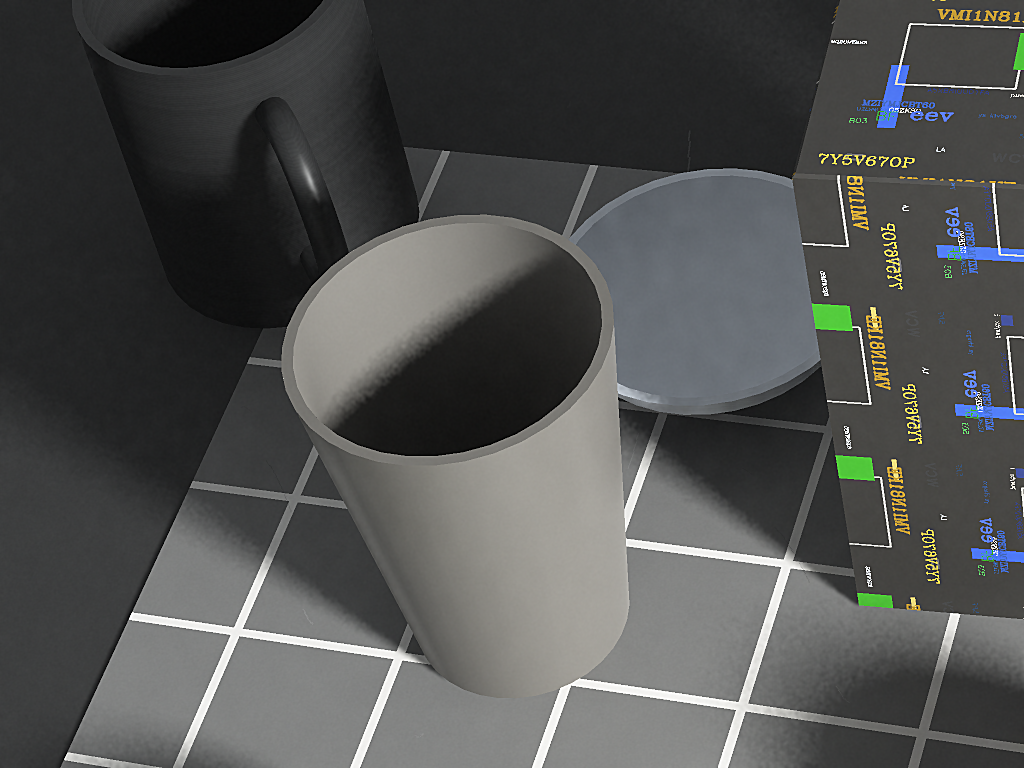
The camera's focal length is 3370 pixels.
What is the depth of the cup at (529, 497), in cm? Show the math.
True span ≈ 13.1 cm
Endpoints: (390, 232), (610, 649)
Apparent span = √((610 − 390)² + (649 − 232)²) = 471 px
Distance from the camera = focal length × true span ÷ apparent span = 3370 × 13.1 ÷ 471 = 93.7 cm
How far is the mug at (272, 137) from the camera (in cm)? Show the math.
True span ≈ 7.9 cm
Endpoints: (131, 176), (391, 105)
Apparent span = √((391 − 131)² + (176 − 105)²) = 270 px
Distance from the camera = focal length × true span ÷ apparent span = 3370 × 7.9 ÷ 270 = 98.6 cm
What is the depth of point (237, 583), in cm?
95.3
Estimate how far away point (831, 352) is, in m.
0.83
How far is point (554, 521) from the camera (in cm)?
85.1
